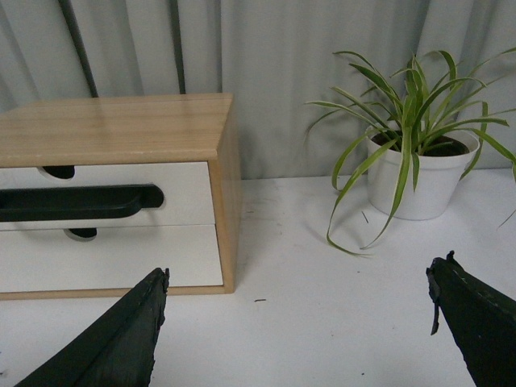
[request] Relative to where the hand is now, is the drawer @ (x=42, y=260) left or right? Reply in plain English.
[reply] To bring the tool in line with the drawer @ (x=42, y=260), nudge it left.
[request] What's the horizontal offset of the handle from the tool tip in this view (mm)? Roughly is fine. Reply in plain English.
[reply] The left/right gap between the gripper fingers and the handle measures 165 millimetres left.
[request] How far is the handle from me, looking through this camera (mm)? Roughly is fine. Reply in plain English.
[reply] The range from the camera to the handle is 330 millimetres.
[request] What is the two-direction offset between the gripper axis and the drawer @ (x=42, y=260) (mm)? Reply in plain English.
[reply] The in-plane displacement from the gripper axis to the drawer @ (x=42, y=260) amounts to 282 millimetres left and 200 millimetres down.
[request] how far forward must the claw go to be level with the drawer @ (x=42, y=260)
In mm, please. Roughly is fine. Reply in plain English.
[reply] The axial distance from the jaws to the drawer @ (x=42, y=260) is 232 millimetres.
